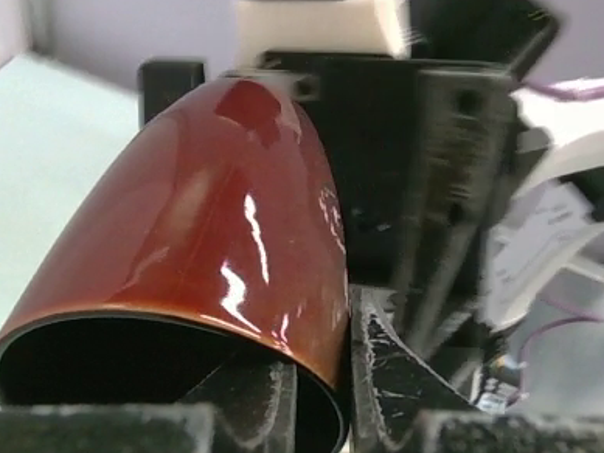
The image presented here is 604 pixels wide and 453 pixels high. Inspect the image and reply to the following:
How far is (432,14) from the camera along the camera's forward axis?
0.822 feet

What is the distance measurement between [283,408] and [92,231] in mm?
57

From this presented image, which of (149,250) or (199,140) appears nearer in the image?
(149,250)

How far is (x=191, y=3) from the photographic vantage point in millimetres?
907

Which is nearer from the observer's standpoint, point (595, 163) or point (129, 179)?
point (129, 179)

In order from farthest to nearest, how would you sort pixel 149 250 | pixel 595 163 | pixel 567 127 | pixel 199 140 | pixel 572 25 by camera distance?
pixel 572 25 → pixel 595 163 → pixel 567 127 → pixel 199 140 → pixel 149 250

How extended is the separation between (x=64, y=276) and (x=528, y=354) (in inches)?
32.60

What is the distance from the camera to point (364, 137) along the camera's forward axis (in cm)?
19.4

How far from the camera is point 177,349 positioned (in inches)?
6.02

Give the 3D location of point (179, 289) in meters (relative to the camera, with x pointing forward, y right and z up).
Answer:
(0.104, -0.021, -0.011)

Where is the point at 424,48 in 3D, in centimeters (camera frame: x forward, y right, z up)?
(25.2, 5.2, 7.5)

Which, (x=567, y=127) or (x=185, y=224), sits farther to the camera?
(x=567, y=127)

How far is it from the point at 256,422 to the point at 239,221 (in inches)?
2.09

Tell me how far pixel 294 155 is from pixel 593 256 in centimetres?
97.5

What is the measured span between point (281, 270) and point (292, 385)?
0.030m

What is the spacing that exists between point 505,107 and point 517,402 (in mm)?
691

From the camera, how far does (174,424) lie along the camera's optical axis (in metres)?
0.035

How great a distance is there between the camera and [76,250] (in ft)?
0.368

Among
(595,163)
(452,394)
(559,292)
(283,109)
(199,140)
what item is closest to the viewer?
(452,394)

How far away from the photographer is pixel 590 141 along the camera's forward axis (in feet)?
1.249

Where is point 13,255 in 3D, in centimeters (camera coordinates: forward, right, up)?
(75.8, -35.2, -3.5)

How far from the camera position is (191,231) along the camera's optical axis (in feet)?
0.375

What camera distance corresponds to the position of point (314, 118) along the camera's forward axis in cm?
20.0
